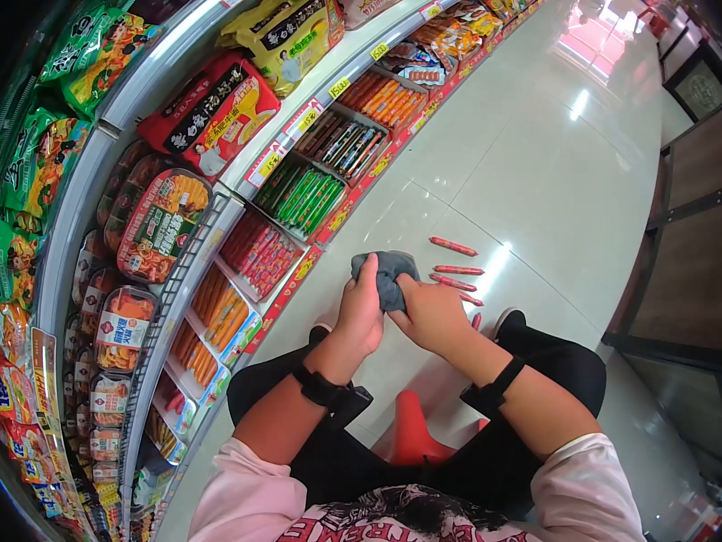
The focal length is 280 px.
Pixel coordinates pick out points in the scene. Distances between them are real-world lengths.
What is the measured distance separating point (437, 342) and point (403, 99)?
2.436 ft

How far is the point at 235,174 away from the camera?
17.84 inches

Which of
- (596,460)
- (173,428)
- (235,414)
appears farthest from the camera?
(173,428)

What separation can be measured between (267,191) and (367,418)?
84.4 cm

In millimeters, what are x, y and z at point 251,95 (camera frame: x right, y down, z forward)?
(-188, -299, 375)

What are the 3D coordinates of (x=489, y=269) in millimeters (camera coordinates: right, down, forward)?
(467, -8, 933)

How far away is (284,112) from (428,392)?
882 millimetres

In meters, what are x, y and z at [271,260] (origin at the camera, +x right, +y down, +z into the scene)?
(-0.262, -0.033, 0.788)

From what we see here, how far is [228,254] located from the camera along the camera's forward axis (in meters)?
0.808

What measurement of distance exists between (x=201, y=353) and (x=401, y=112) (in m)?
1.018

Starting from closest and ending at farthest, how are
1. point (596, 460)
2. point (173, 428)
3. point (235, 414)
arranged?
point (596, 460), point (235, 414), point (173, 428)

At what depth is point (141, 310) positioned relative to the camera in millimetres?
421

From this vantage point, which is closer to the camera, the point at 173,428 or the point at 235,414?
the point at 235,414

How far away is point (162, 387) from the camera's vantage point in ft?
2.805

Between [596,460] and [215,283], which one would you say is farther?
[215,283]

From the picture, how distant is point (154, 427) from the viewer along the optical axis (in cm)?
75.8

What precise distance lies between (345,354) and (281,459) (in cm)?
18.5

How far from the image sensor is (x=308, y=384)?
336 mm

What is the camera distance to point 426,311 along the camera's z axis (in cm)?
36.2

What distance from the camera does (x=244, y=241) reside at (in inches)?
31.32

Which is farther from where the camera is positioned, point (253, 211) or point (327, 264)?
point (327, 264)

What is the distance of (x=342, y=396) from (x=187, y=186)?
418mm

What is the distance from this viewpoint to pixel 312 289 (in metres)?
0.939
